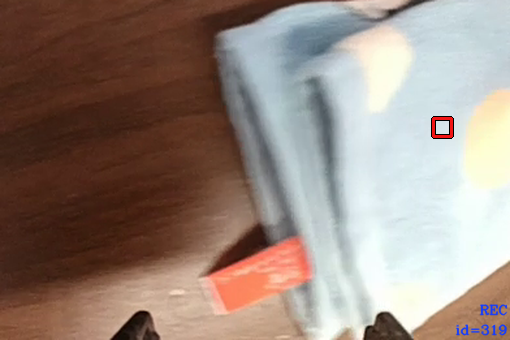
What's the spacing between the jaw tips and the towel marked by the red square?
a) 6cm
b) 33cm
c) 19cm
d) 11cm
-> d
